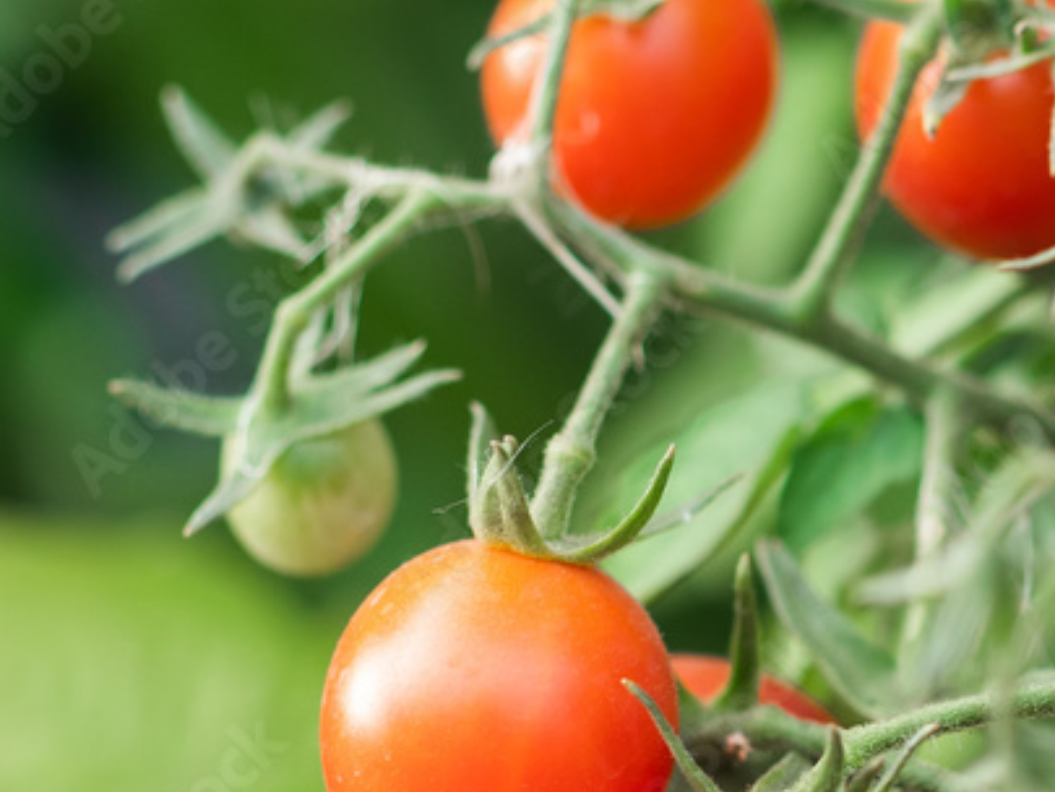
* **depth of the green unripe tomato @ (x=319, y=501):** 264 mm
* **the point at (x=394, y=118)-the green leaf @ (x=108, y=725) closer to camera:** the green leaf @ (x=108, y=725)
* **distant one of the point at (x=131, y=613), the point at (x=95, y=384):** the point at (x=95, y=384)
* **the point at (x=418, y=775) z-depth:** 240 mm
* **3D dist the green leaf @ (x=108, y=725) to the green unripe tomato @ (x=319, y=501):** 144 mm
